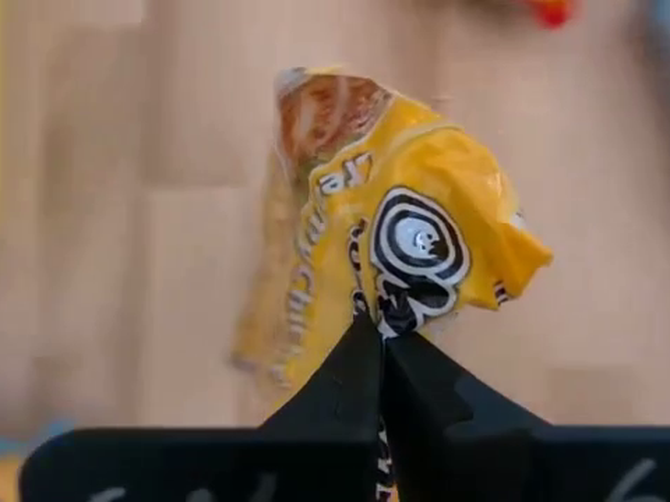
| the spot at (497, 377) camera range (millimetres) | 203 |
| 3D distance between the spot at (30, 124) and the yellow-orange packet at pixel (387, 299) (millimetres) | 202 |
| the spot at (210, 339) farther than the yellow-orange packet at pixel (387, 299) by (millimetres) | 106 |
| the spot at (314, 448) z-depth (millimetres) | 34 |
